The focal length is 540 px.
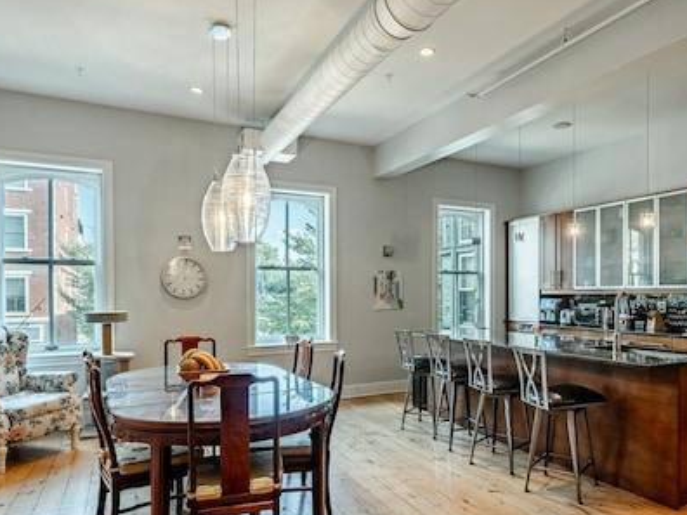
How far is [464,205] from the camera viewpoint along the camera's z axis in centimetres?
744

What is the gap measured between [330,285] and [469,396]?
239 cm

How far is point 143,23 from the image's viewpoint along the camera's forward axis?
13.2 feet

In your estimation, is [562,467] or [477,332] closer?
[562,467]

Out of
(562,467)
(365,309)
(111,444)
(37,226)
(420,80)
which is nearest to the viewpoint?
(111,444)

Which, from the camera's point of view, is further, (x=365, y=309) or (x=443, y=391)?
(x=365, y=309)

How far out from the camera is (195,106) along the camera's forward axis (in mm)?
5725

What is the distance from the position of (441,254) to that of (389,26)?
4.72 m

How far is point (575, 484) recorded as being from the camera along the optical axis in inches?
132

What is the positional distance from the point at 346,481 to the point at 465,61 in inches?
129

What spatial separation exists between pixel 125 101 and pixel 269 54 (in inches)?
76.5

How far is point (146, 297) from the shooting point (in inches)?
230

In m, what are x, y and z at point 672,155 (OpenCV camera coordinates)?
(3.50, -1.10, 5.42)

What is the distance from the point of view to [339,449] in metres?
4.42

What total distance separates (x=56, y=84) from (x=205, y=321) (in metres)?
2.54

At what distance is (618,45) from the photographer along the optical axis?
3309 mm

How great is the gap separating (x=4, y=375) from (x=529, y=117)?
4.80m

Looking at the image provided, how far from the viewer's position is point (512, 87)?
14.4 feet

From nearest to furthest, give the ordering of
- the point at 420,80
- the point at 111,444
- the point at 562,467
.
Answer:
the point at 111,444 → the point at 562,467 → the point at 420,80

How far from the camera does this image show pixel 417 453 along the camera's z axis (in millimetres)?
4232

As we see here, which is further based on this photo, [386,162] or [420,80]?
[386,162]

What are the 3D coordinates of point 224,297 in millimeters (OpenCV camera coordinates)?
(-1253, 446, 6132)

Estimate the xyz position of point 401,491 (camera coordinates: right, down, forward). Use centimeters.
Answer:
(39, 154, 345)
